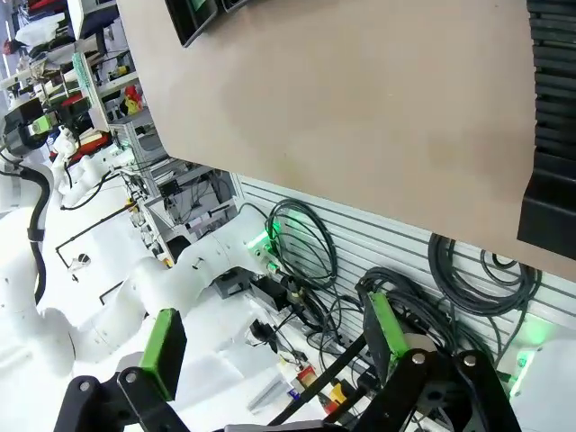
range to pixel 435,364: 0.09 m
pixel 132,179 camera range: 2.39 m
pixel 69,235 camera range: 2.44 m
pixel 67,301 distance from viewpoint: 2.37 m
